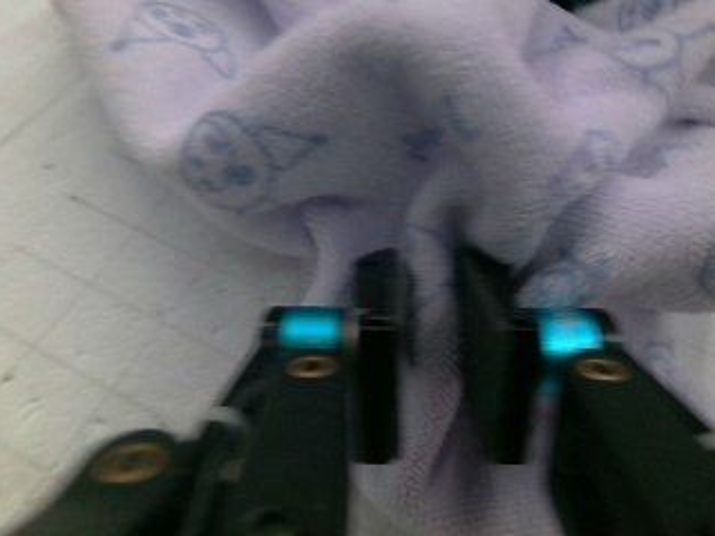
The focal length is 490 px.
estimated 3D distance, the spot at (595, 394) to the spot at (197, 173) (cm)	8.0
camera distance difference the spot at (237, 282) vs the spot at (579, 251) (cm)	4.5
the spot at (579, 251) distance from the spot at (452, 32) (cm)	4.5
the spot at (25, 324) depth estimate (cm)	12.4
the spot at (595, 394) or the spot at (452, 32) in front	spot at (595, 394)
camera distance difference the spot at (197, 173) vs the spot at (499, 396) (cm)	2.1
